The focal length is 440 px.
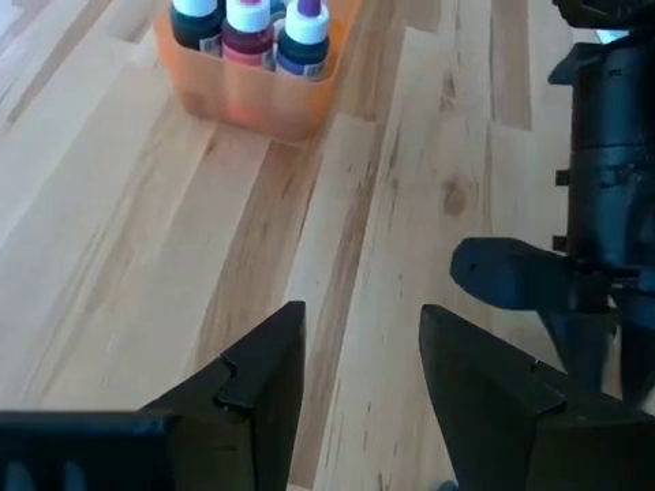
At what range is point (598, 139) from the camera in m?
0.222

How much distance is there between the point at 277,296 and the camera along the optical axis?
29.1cm

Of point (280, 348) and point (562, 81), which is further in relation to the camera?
point (562, 81)

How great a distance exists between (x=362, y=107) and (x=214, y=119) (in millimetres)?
126

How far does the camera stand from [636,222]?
210mm

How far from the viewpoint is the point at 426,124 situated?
0.387 metres

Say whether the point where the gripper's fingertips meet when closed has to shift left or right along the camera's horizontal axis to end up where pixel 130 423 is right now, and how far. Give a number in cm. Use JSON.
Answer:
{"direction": "left", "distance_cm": 2.6}

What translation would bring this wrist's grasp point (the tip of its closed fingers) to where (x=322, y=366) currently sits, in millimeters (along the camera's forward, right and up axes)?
(165, -14, -55)

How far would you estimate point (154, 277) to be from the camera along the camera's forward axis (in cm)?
28.4

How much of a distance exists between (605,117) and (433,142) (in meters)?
0.168

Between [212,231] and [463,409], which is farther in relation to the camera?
[212,231]

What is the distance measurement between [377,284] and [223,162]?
0.482 ft

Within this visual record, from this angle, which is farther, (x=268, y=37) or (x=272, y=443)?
(x=268, y=37)

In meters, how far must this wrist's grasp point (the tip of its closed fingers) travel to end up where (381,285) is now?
0.199

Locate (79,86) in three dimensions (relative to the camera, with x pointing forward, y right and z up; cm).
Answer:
(34.7, -19.5, 12.5)

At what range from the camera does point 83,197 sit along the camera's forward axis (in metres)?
0.303

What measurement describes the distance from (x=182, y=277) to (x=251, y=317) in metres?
0.053

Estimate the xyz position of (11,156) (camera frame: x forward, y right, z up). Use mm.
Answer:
(309, -221, 63)

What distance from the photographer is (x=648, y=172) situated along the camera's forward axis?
20.7 cm

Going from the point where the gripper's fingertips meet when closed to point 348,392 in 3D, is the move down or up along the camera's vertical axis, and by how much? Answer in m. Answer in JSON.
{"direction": "down", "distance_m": 0.070}

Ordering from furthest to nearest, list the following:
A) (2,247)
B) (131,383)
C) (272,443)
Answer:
(2,247) > (131,383) > (272,443)

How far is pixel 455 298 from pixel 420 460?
11.0 centimetres

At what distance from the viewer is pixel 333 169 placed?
0.348 metres

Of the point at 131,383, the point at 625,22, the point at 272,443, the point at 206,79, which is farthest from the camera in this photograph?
the point at 206,79

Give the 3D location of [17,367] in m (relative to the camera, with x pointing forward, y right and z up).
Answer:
(0.246, -0.174, -0.069)

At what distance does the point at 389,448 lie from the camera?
0.257 metres

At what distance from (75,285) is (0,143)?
12.9 cm
